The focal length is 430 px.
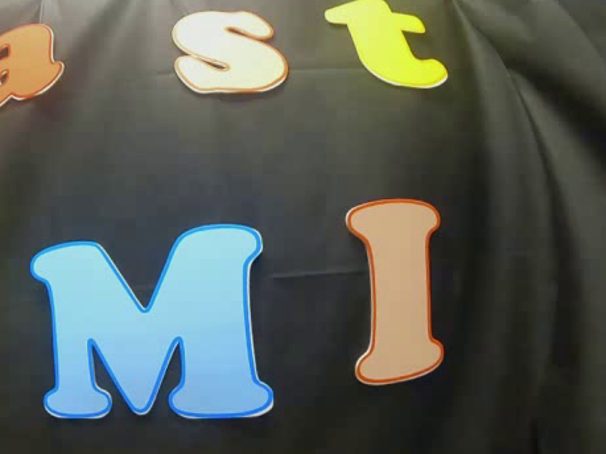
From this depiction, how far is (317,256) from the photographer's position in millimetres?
582

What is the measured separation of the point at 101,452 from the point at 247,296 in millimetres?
327

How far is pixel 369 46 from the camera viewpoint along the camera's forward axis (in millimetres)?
724

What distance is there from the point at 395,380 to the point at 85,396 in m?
0.445

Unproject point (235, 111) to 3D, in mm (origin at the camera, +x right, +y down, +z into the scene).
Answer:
(-89, -202, 630)

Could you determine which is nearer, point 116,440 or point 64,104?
point 116,440

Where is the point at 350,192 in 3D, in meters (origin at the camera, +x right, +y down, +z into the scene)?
(0.072, -0.059, 0.621)

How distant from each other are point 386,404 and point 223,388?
244mm

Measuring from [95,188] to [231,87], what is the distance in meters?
0.282

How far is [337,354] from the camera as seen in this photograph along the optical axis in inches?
22.02

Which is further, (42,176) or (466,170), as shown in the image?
(466,170)

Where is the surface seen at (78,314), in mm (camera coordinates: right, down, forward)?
(-297, 129, 494)

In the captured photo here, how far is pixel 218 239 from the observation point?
21.97 inches

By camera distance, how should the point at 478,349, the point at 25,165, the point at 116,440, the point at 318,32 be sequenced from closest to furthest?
the point at 116,440
the point at 25,165
the point at 478,349
the point at 318,32

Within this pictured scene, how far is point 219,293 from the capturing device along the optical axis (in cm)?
53.8

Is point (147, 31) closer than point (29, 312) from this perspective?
No

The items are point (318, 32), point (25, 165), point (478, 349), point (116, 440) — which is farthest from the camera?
point (318, 32)

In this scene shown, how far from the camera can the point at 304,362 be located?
54.6 cm

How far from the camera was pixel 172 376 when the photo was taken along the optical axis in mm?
502

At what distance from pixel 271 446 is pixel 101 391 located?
0.257 meters

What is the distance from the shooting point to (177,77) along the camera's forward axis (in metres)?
0.635

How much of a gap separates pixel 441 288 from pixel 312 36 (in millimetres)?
521

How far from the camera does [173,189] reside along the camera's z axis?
57.1 cm
